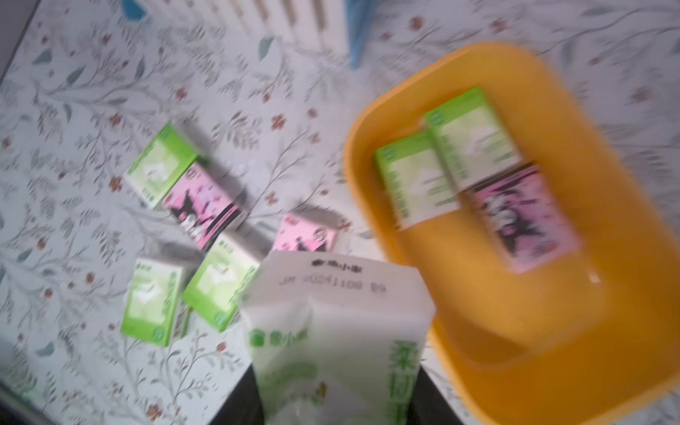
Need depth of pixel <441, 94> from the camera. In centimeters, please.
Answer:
23 centimeters
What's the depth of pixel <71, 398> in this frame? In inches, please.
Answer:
11 inches
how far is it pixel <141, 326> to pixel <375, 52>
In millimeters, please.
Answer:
354 millimeters
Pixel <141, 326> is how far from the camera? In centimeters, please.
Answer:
24 centimeters
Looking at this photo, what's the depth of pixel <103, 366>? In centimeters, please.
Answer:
27 centimeters
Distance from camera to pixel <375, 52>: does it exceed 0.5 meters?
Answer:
no
